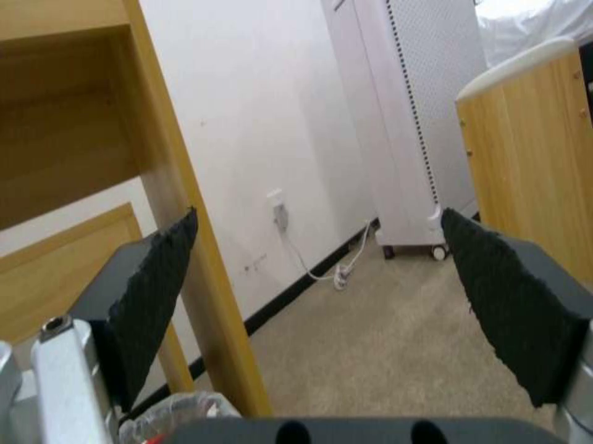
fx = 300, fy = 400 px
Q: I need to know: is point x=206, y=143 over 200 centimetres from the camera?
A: no
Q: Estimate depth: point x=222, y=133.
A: It's about 135.1 centimetres away.
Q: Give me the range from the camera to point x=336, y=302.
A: About 117.4 centimetres from the camera.
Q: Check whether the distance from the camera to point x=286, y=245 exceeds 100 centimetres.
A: yes
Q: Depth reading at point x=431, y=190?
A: About 110.9 centimetres.
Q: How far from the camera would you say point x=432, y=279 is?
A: Maybe 101.8 centimetres.
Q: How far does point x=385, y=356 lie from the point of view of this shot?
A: Depth: 78.0 centimetres.
